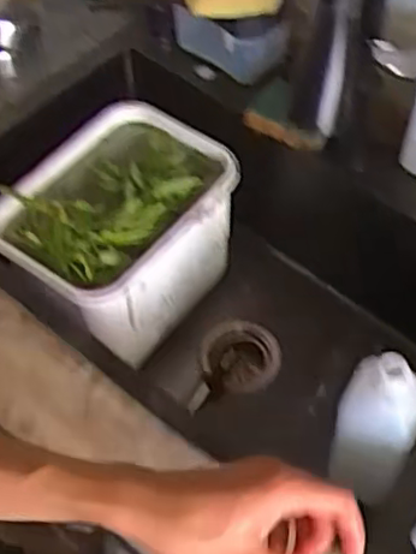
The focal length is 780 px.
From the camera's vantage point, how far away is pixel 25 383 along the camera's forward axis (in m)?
0.78

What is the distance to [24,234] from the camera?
0.91 m

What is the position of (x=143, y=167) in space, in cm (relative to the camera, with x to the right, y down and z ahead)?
(-7.8, -13.4, 97.9)

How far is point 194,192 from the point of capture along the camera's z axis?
0.93m

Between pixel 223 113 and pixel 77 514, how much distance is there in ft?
2.02

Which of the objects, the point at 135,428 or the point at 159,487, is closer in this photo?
the point at 159,487

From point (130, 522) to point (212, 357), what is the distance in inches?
21.41

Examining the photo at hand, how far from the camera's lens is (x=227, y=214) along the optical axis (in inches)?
38.35

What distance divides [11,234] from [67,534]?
820 mm

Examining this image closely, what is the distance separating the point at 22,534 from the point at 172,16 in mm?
1046

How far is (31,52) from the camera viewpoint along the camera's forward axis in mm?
1046

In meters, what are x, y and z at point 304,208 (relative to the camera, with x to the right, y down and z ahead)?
(0.134, -0.094, 1.077)

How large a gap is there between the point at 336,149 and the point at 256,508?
56.0 cm

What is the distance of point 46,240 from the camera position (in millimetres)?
914

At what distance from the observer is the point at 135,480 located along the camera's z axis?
1.612ft

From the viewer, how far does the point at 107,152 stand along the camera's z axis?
1.02 metres

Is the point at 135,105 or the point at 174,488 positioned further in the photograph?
the point at 135,105

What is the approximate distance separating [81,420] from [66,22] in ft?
1.85

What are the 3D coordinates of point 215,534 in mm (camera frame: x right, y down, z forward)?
(5, 155, 464)

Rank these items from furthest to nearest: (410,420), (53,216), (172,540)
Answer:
(53,216) > (410,420) > (172,540)

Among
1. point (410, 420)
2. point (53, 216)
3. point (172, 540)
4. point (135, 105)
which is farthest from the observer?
point (135, 105)

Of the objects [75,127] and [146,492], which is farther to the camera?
[75,127]

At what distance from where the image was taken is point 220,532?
0.47 metres
